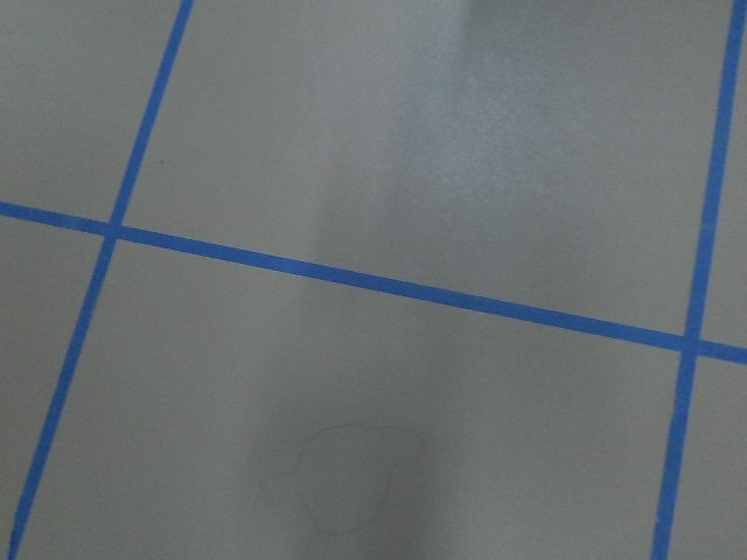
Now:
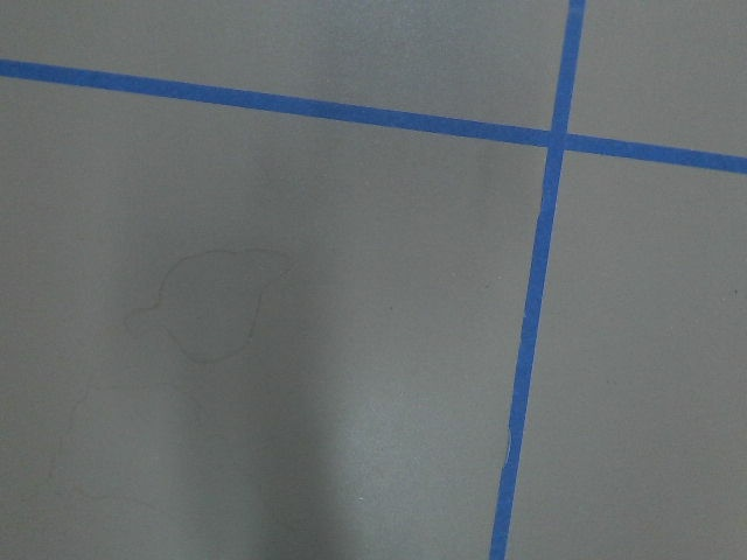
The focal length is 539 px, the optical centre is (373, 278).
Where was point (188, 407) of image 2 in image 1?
out of view
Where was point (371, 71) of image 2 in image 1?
[511, 270]
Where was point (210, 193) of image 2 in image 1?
[355, 368]
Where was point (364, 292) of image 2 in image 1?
[493, 478]
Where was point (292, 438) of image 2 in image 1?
out of view
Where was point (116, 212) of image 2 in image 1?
[268, 379]
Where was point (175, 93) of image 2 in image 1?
[334, 278]
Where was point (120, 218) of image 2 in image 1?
[272, 385]
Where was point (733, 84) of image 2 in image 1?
out of view
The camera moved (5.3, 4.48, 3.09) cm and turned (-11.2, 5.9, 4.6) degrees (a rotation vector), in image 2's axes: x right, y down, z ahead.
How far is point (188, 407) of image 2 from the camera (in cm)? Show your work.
Same point in image 1: out of view, so can't triangulate
Estimated depth ≈ 34.0 cm
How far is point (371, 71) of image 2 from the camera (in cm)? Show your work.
Same point in image 1: (511, 270)
Lens distortion: small
Corrected for the turn = (511, 270) rotated by (11.2, -5.9, -4.6) degrees = (450, 155)
Disparity in y = 155 − 71 = 84 px
Pixels from centre = 155 − 278 = -123 px
Depth = (focal length × move down − pixels from centre × move ahead) ÷ disparity = (539 × 4.48 − (-123) × 3.09) ÷ 84 = (2414.72 − (-380.07)) ÷ 84 = 2794.79 ÷ 84 = 33.3 cm
